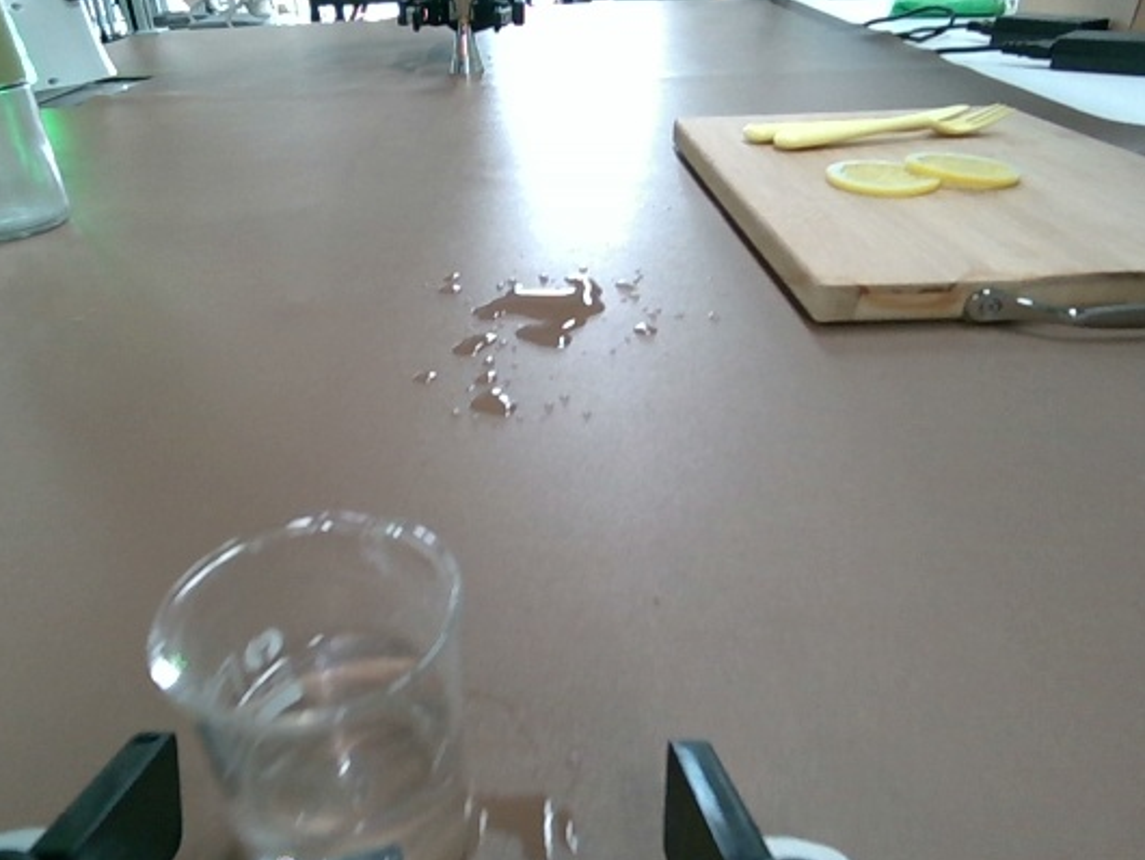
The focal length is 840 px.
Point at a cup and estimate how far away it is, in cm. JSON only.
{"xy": [303, 642], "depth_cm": 20.7}
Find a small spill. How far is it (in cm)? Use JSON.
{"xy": [476, 342], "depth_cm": 35.0}
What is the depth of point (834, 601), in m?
0.210
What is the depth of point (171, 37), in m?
1.441
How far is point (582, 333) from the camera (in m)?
0.350
